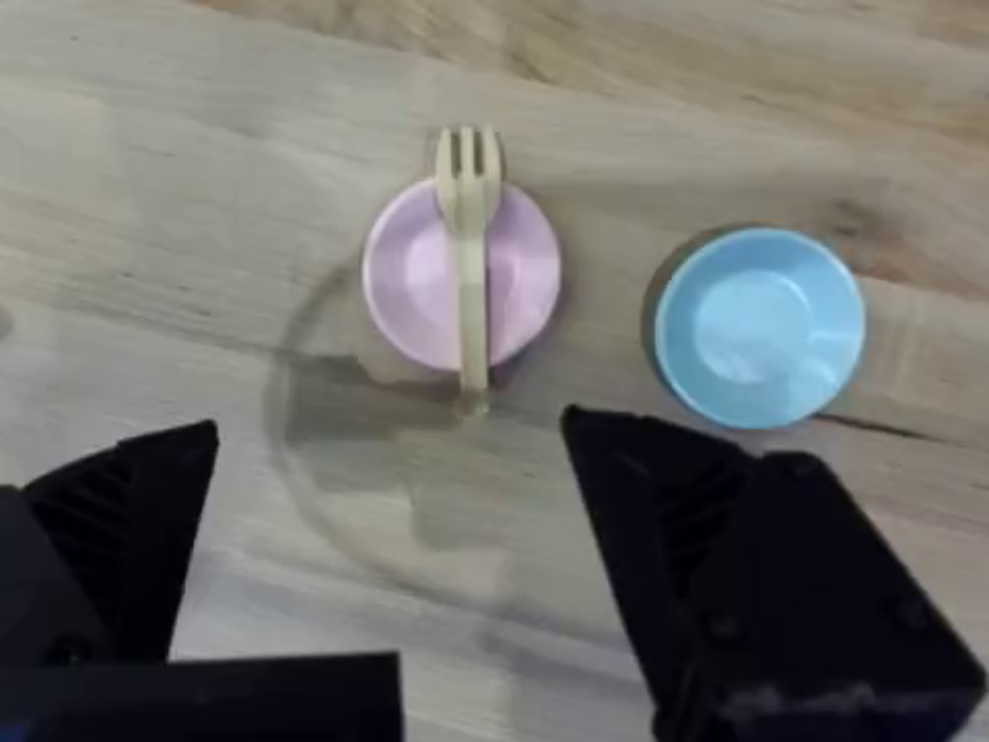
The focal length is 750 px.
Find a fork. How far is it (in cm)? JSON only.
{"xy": [468, 246], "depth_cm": 30.4}
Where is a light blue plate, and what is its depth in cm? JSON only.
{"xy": [757, 326], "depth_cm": 29.9}
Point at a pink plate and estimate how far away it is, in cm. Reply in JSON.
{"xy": [417, 279], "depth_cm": 31.0}
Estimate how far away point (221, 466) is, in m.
0.334
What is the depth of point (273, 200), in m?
0.316
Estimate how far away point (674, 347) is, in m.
0.301
